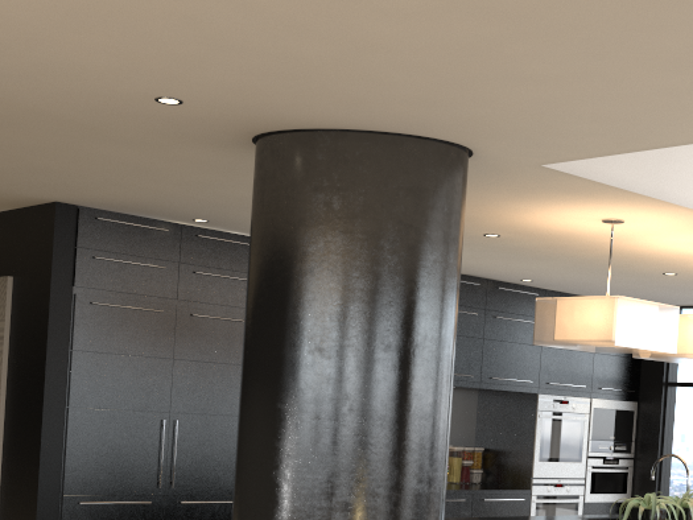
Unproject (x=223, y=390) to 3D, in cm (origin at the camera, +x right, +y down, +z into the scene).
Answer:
(-81, 86, 767)

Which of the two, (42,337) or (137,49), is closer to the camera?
(137,49)

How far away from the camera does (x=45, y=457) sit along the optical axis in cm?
684

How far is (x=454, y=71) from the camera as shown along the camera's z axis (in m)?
3.81

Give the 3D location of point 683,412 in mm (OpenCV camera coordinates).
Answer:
(3038, 1366, 10369)

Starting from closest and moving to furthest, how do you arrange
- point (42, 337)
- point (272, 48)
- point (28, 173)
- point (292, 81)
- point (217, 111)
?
point (272, 48), point (292, 81), point (217, 111), point (28, 173), point (42, 337)

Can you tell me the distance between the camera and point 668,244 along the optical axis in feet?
23.0

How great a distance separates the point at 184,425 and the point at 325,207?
10.5 feet

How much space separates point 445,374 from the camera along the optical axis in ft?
15.5

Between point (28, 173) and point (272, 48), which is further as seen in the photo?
point (28, 173)

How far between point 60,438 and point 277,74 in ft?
12.1

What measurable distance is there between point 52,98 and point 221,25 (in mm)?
1262

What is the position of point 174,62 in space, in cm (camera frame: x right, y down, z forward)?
(-56, -64, 395)

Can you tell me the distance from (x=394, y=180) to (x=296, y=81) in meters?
0.77

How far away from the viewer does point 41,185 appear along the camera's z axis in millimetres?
6514

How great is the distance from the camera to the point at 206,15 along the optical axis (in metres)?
3.45

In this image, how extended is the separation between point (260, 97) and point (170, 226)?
3303 mm

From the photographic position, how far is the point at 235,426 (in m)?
7.71

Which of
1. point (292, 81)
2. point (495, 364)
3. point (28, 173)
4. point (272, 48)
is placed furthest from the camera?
point (495, 364)

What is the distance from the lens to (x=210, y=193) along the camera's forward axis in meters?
6.38

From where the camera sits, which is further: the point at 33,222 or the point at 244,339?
the point at 33,222

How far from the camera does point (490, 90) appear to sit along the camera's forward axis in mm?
3992

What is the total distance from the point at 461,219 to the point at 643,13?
5.83ft
